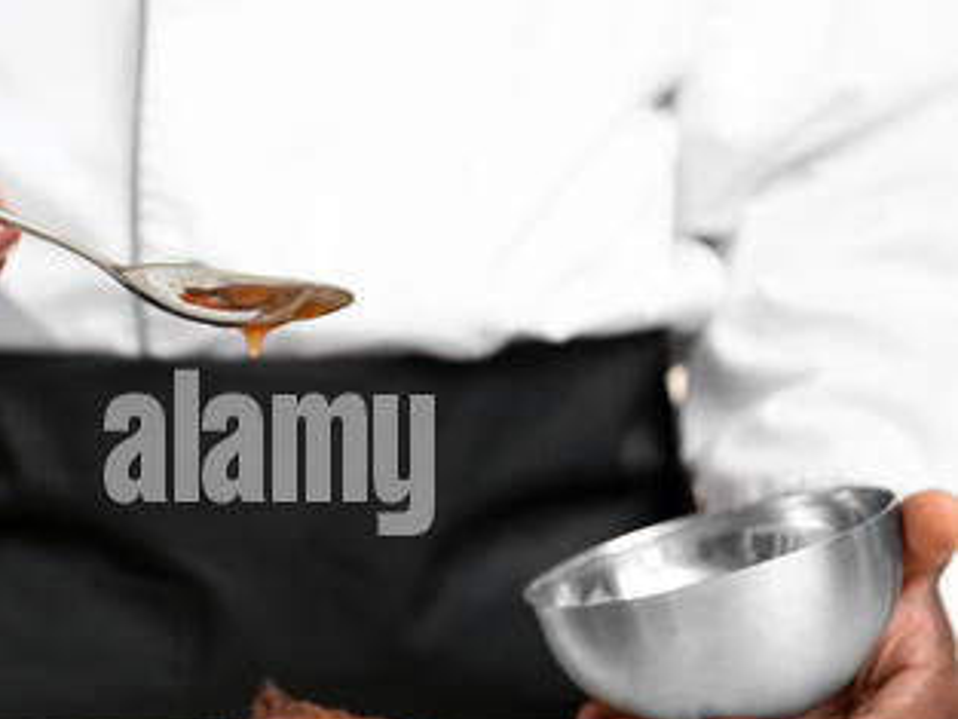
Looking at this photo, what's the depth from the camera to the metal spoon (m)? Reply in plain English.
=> The camera sees the metal spoon at a depth of 0.779 m.
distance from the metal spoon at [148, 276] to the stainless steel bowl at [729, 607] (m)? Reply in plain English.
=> The segment joining the metal spoon at [148, 276] and the stainless steel bowl at [729, 607] has a length of 0.195 m.
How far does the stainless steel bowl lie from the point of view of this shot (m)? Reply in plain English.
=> Looking through the camera, the stainless steel bowl is about 0.743 m away.
